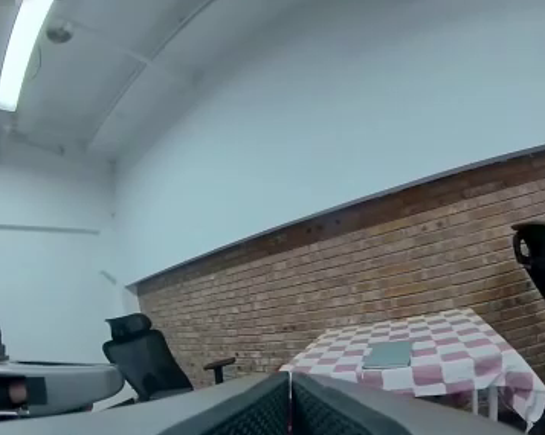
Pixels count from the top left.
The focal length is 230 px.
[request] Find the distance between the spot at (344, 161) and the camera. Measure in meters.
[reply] I'd estimate 1.22 meters.
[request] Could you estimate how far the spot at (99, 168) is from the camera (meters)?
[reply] Its depth is about 2.74 meters.
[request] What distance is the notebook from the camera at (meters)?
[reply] 0.65 meters.
